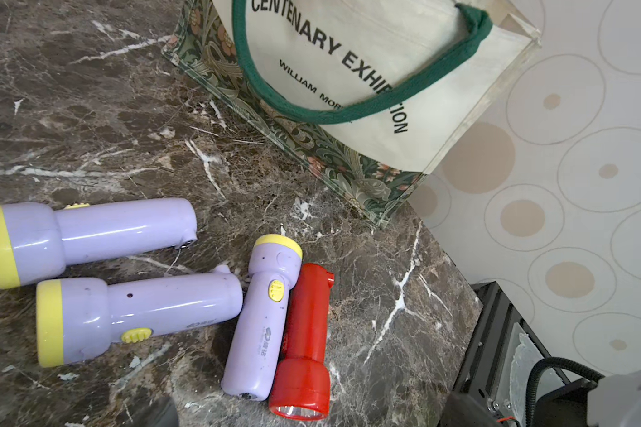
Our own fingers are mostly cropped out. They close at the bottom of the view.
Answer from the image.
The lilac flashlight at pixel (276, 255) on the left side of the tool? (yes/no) Yes.
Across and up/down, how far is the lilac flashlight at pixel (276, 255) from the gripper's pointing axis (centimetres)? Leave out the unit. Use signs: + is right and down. -2.8, 3.8
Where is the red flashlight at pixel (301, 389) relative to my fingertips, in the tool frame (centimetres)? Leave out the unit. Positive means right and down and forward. -0.7, 9.9, 8.7
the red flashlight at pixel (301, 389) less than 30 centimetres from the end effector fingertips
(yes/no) Yes.
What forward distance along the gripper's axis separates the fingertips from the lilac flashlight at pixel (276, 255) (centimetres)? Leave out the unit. 16.0
